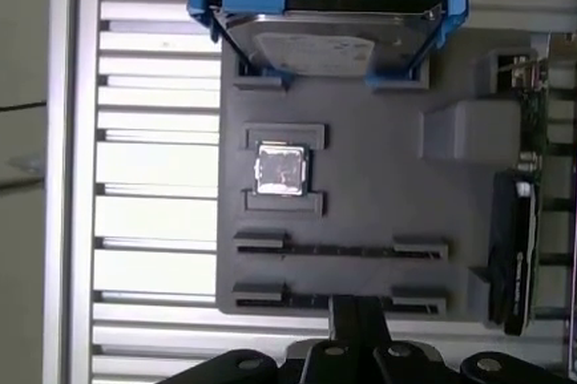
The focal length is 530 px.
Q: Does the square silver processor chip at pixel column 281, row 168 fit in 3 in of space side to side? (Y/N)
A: Y.
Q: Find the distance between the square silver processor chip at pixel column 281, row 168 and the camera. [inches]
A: 14.1
